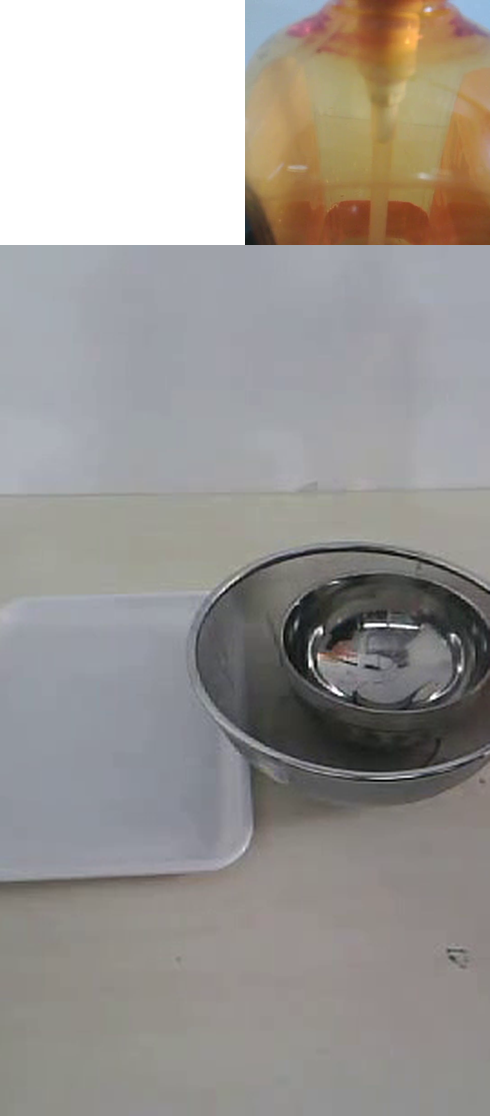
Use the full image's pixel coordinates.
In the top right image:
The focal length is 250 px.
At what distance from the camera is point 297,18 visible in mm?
355

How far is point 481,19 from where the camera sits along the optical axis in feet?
1.015

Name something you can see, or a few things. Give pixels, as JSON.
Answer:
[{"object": "translucent bottle", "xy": [382, 128]}]

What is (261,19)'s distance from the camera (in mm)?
366

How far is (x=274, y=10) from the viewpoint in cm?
35.5
